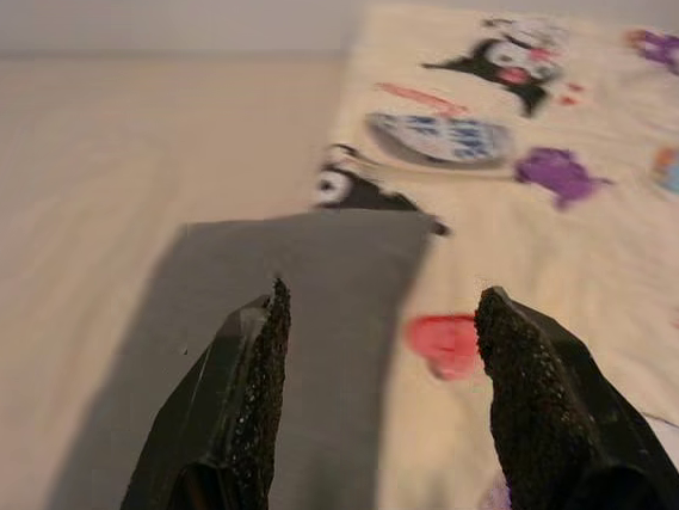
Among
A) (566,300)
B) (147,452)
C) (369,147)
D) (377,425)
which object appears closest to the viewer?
(147,452)

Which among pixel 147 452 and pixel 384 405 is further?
pixel 384 405

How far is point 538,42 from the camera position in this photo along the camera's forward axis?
819mm

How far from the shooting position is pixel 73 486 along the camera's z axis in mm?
332

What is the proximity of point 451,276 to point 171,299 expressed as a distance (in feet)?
0.895

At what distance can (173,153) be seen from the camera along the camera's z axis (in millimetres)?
784

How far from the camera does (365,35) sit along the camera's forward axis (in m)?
0.871

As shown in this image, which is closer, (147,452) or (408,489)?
(147,452)

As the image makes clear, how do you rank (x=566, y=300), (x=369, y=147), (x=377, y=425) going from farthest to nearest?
(x=369, y=147) → (x=566, y=300) → (x=377, y=425)

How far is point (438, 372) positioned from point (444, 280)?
0.348 ft

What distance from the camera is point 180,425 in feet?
0.233

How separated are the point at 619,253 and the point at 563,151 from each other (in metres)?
0.182

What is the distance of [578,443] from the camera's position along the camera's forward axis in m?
0.069

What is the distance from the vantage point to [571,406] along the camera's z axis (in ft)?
0.237

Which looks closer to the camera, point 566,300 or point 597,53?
point 566,300

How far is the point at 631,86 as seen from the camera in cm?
74.9

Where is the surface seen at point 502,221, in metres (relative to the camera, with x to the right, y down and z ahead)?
(0.188, -0.038, 0.555)

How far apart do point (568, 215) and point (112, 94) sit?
795 millimetres

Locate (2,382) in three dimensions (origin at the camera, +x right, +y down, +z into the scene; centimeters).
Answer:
(-34.6, 13.1, 49.5)

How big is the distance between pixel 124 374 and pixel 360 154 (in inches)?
16.19

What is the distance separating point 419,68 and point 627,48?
0.354 m

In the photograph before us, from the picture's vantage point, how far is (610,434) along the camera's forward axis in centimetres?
6.8

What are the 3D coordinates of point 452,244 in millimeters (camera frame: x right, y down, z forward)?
(124, -11, 527)
